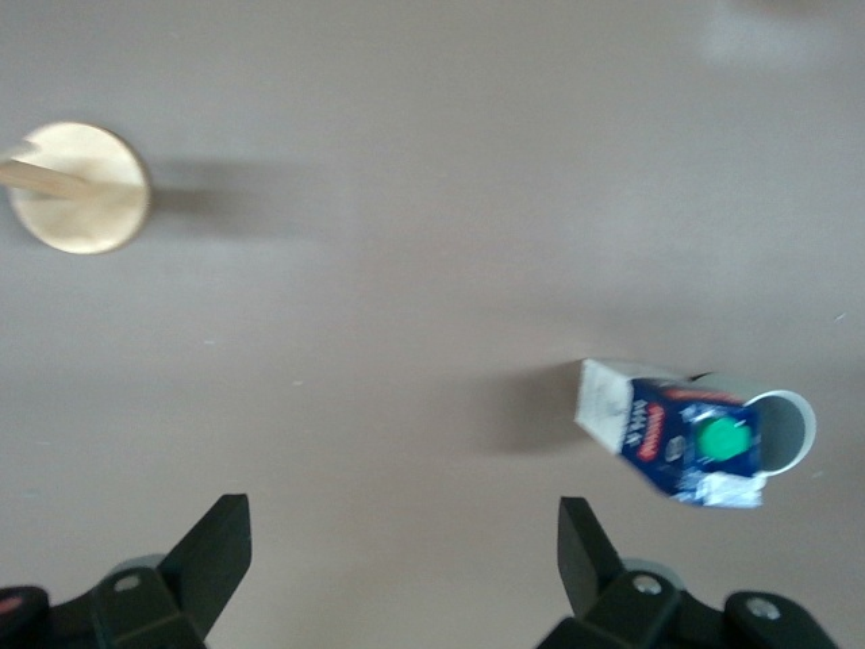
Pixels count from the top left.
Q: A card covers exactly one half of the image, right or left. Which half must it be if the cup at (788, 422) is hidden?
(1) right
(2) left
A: 1
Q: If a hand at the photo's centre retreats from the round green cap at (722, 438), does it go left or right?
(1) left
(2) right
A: 1
